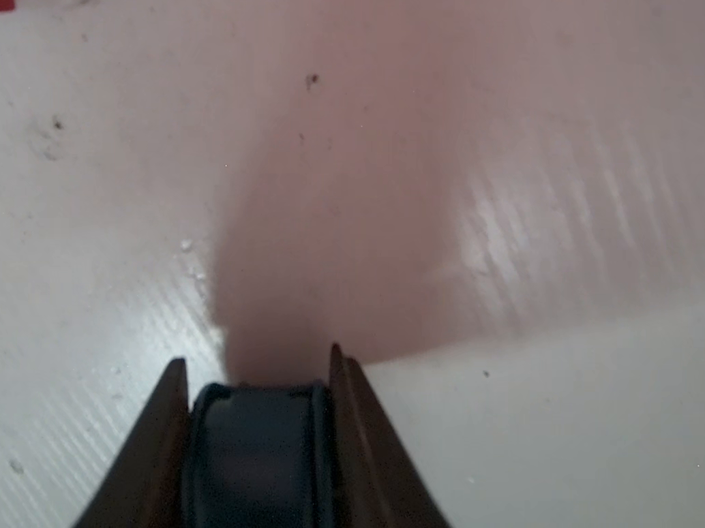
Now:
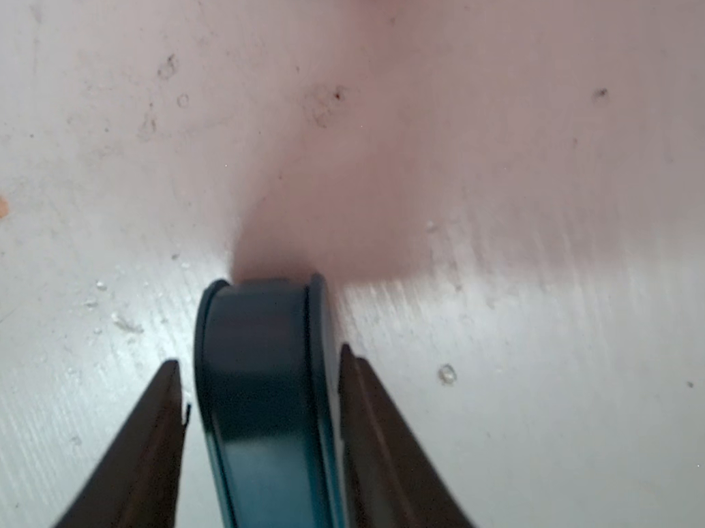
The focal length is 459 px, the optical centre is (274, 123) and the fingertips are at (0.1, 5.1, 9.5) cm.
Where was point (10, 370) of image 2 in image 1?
out of view
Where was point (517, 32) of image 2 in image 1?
[210, 27]
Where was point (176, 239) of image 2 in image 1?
out of view
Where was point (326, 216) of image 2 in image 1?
[84, 250]
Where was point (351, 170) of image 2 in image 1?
[93, 200]
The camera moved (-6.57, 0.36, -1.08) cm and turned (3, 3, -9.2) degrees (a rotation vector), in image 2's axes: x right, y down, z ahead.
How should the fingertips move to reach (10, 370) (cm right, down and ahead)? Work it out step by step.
Same point in image 1: out of view, so can't triangulate
Depth by eye ≈ 13.7 cm
Right of the camera ≈ -7.9 cm
Down from the camera ≈ 6.9 cm
From the fingertips = (right, down, depth) - fingertips = (-7.9, 6.9, 13.7) - (0.1, 5.1, 9.5) = (-8.0, 1.8, 4.2) cm
Between the fingers? no
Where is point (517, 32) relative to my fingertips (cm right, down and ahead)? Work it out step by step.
Same point in image 1: (210, 27)
Lens distortion: small
With the camera's turn undone = (210, 27) rotated by (-3, -3, 9.2) degrees = (200, 40)
Disparity in x = 200 - 517 = -317 px
Pixels from centre = 200 - 274 = -74 px
Depth = (focal length * move right - pixels from centre * move ahead) / disparity = (459 * (-6.57) - (-74) * (-1.08)) / (-317) = (-3015.63 - 79.92) / (-317) = -3095.55 / (-317) = 9.8 cm
Right of the camera = (x - centre x) * depth / focal length = (517 - 274) * 9.8 / 459 = 5.2 cm
Down from the camera = (y - centre y) * depth / focal length = (32 - 123) * 9.8 / 459 = -1.9 cm
From the fingertips = (right, down, depth) - fingertips = (5.2, -1.9, 9.8) - (0.1, 5.1, 9.5) = (5.1, -7.0, 0.3) cm
Between the fingers? no
